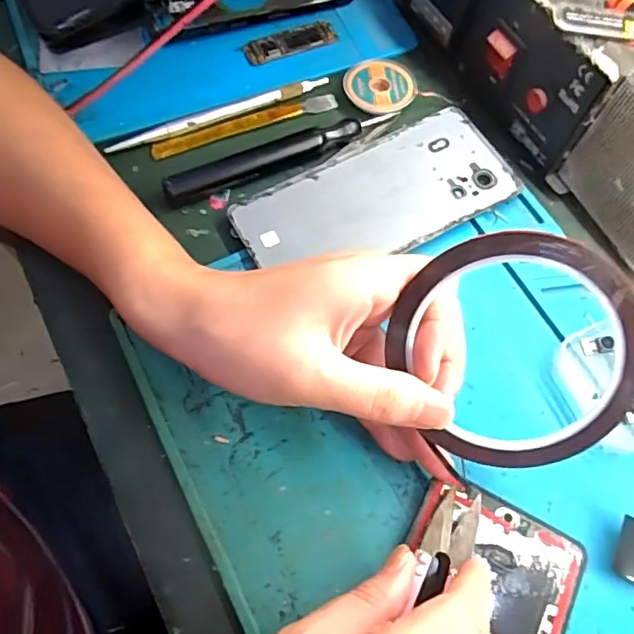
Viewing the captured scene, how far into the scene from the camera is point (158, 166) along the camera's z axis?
34.2 centimetres

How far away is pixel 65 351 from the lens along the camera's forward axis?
296 millimetres

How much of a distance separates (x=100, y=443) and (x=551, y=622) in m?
0.22

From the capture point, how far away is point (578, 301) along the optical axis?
315mm

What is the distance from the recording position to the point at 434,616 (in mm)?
192

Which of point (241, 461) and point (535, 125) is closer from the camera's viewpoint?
point (241, 461)

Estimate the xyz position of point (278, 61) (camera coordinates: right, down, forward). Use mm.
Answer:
(-26, -169, 373)

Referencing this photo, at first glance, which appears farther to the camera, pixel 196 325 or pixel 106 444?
pixel 106 444

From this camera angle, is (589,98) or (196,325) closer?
(196,325)

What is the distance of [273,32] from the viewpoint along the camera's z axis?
1.256 feet

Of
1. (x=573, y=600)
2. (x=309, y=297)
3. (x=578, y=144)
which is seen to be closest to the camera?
(x=309, y=297)

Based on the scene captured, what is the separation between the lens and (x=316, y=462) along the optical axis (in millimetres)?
274

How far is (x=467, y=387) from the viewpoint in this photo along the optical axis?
291 millimetres

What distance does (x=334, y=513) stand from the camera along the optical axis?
10.39 inches

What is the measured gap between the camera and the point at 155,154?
0.34m

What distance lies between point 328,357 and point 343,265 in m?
0.04

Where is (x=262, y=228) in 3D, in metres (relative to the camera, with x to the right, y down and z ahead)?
(-0.031, -0.050, 0.319)

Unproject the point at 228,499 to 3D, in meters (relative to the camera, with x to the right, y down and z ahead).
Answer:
(-0.042, 0.086, 0.265)

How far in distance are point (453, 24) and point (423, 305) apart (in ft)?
0.68

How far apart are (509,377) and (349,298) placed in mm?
121

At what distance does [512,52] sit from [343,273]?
0.18 metres

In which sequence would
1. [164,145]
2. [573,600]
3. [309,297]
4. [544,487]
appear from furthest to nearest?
[164,145]
[544,487]
[573,600]
[309,297]

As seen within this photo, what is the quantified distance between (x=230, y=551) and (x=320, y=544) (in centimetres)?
4.1
